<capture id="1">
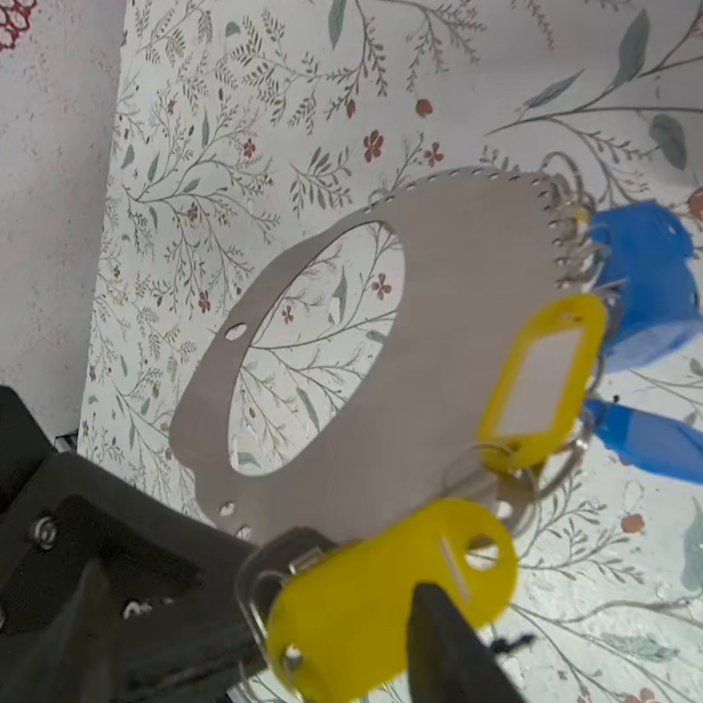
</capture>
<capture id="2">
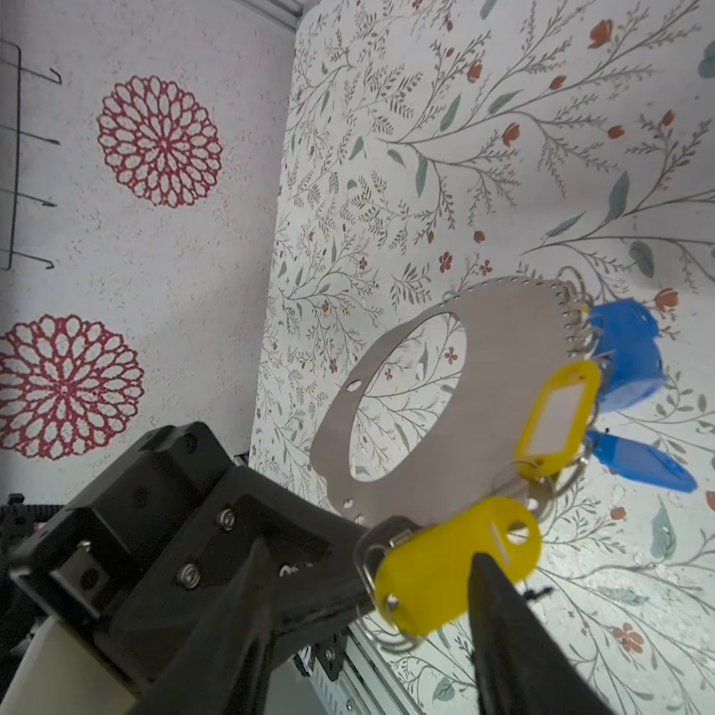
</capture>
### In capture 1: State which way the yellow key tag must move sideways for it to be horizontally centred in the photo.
left

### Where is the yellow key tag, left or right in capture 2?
right

